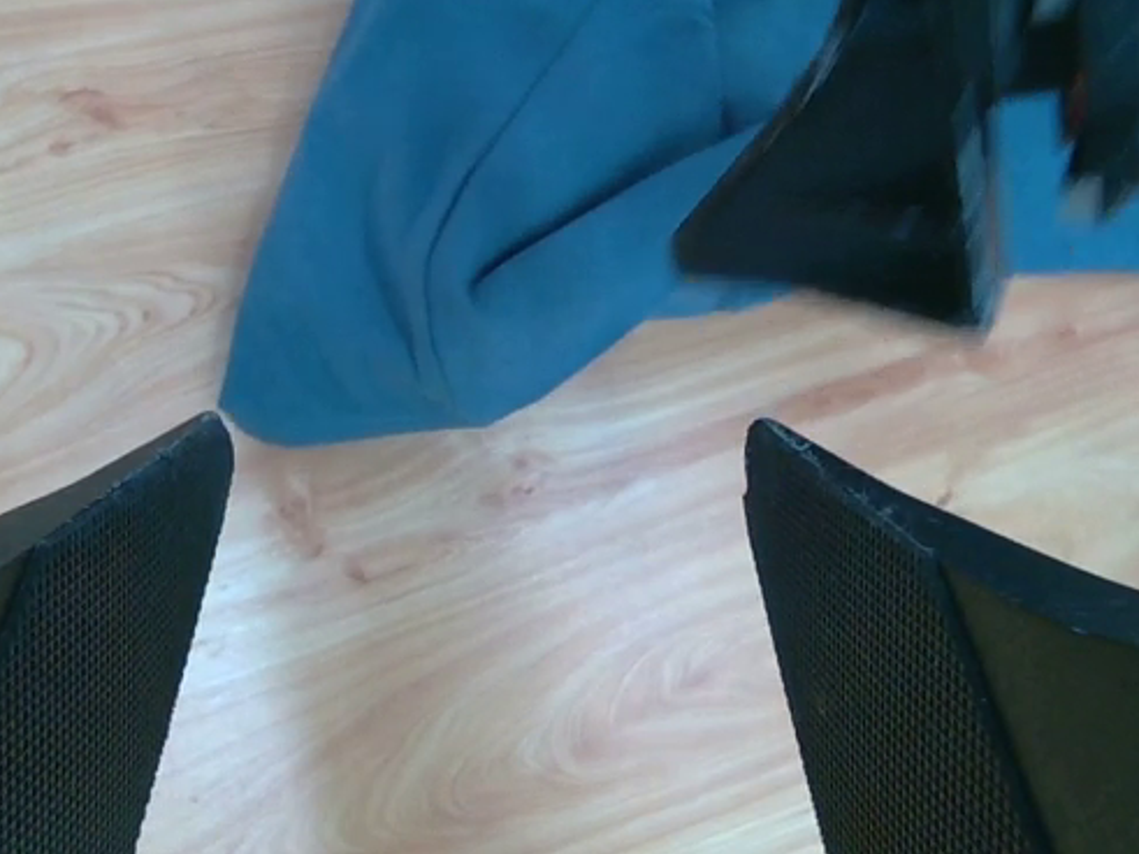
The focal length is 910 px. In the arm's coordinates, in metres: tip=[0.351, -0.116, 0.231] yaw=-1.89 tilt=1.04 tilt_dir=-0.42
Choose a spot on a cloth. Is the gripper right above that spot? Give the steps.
Cloth: at (581, 29)
Spot straight below the gripper: (391, 467)
Error right in the picture ~ 0.061 m
Error up in the picture ~ 0.157 m
Picture right, in the arm's axes = (cos(yaw), sin(yaw)) = (cos(-1.89), sin(-1.89)) = (-0.314, -0.949)
Picture up, in the arm's axes = (-sin(yaw), cos(yaw)) = (0.949, -0.314)
Move = error right * picture right + error up * picture up = 0.061 * (-0.314, -0.949) + 0.157 * (0.949, -0.314) = (0.130, -0.107) m
Goal = tip + move = (0.351, -0.116) + (0.130, -0.107) = (0.481, -0.223) m
Distance to move = sqrt(0.130**2 + (-0.107)**2) = 0.168 m
Lined up (within 0.02 m)? 0.168 >= 0.02, so no
